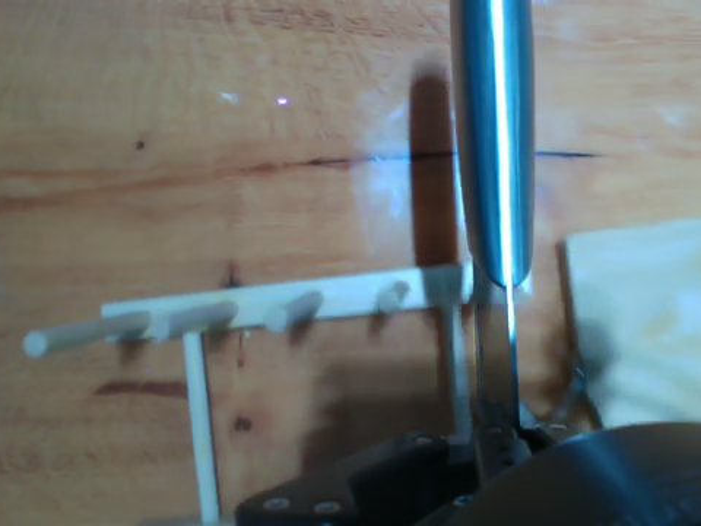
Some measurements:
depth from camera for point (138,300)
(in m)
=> 0.35
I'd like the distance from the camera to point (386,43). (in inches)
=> 13
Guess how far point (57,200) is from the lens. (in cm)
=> 36
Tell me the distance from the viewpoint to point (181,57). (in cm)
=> 35
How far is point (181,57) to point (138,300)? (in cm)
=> 13
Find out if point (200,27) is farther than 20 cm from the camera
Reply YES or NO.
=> YES
